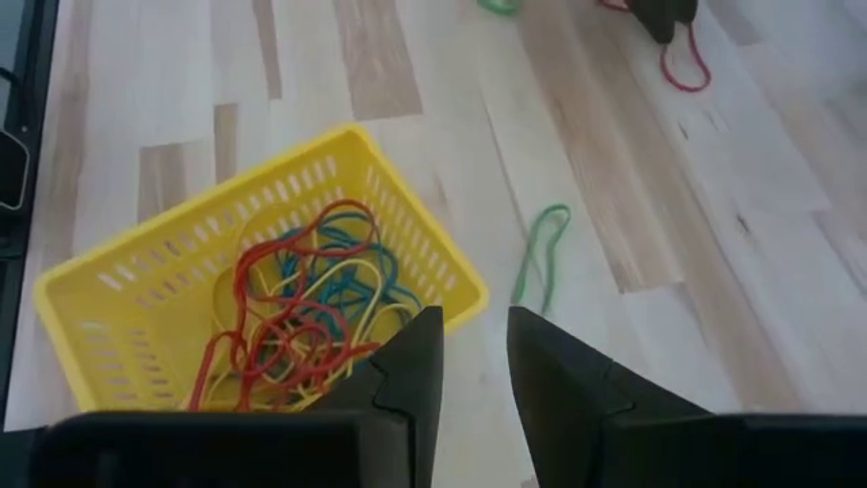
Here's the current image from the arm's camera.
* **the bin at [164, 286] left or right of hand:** left
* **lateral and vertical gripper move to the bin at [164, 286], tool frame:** left: 14 centimetres; down: 4 centimetres
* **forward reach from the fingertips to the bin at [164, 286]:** 10 centimetres
